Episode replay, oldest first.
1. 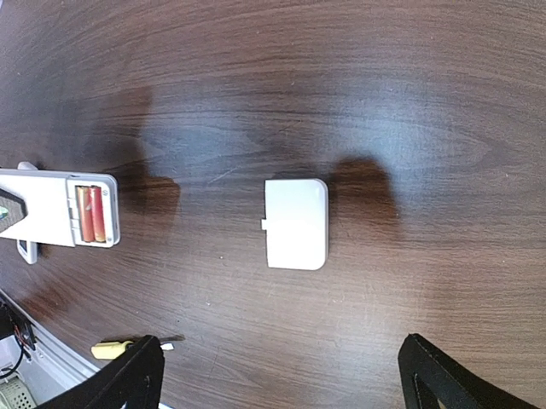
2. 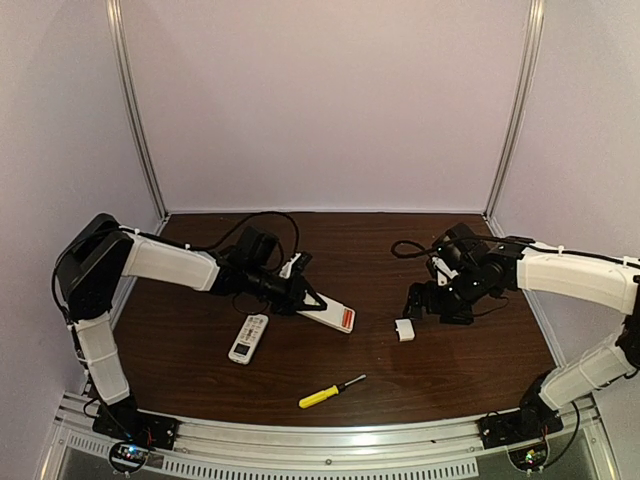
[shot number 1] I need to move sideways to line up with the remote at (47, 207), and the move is 16.6 cm left.
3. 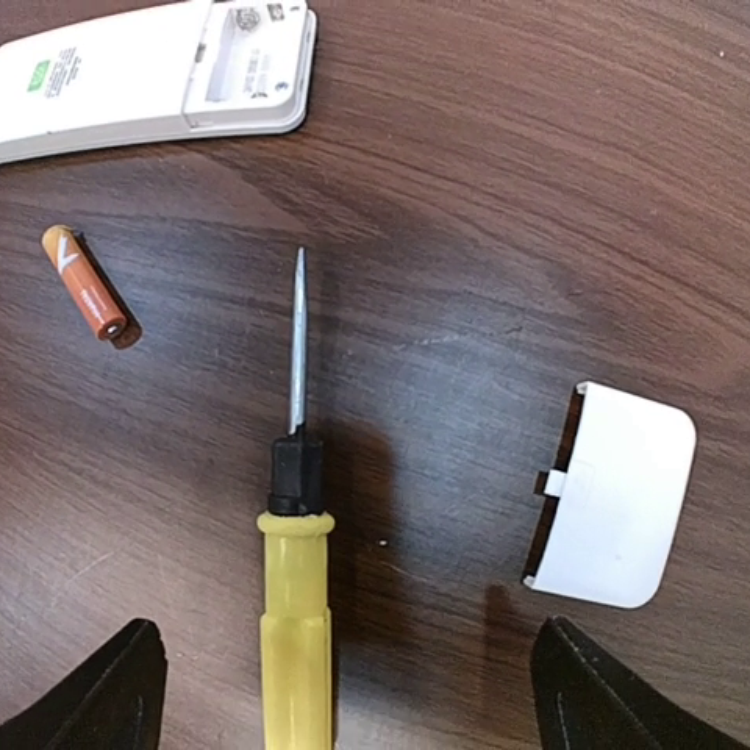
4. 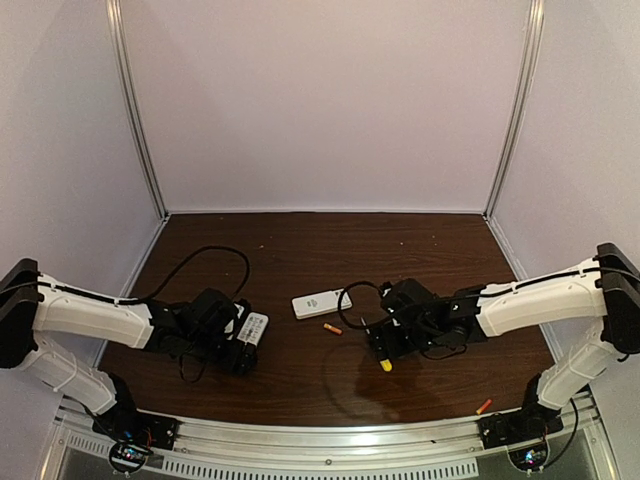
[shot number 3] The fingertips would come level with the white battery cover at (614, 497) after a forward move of 3.4 cm.
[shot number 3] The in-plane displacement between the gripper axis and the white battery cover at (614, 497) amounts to 6.8 cm right and 1.0 cm up.
